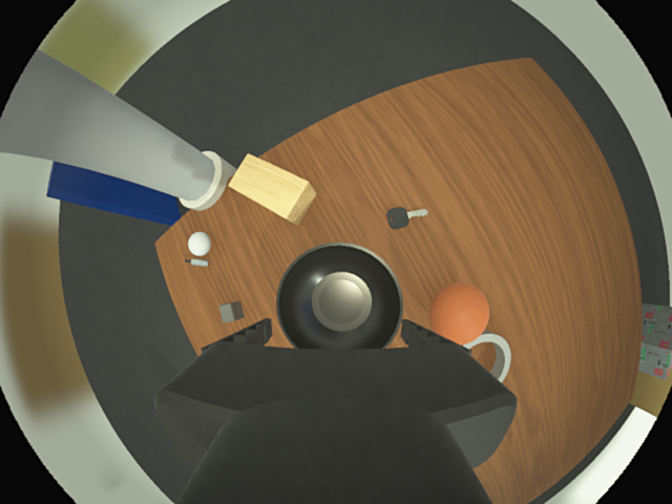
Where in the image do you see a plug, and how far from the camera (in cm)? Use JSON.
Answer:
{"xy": [198, 261], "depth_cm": 27.2}

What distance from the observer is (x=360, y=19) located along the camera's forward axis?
1259 mm

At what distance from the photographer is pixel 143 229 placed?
1362 millimetres

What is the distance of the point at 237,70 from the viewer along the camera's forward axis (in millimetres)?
1356

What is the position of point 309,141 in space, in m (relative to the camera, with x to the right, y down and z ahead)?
(-0.036, -0.148, 0.273)

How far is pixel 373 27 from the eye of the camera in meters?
1.235

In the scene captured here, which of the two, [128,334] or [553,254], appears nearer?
[553,254]

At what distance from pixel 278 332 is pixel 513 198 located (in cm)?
36.0

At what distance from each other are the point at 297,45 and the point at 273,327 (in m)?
2.112

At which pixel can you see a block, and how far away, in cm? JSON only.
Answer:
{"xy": [231, 311], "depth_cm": 24.4}

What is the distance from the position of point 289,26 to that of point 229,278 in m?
2.461

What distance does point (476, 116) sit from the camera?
24.6 centimetres

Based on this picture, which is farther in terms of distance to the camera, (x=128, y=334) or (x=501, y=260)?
(x=128, y=334)

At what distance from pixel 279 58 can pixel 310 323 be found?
2015 millimetres

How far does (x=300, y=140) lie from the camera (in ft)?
0.902

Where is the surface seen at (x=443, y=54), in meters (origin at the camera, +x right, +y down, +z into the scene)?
(0.856, -1.575, 1.145)

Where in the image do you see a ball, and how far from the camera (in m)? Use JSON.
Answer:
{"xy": [459, 313], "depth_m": 0.178}

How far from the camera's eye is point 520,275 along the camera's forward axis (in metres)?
0.227

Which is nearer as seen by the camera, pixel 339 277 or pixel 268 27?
pixel 339 277

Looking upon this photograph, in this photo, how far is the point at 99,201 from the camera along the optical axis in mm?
632

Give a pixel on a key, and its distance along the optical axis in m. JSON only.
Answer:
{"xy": [402, 216], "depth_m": 0.249}

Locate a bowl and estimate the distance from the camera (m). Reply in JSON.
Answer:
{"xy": [339, 299], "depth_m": 0.252}
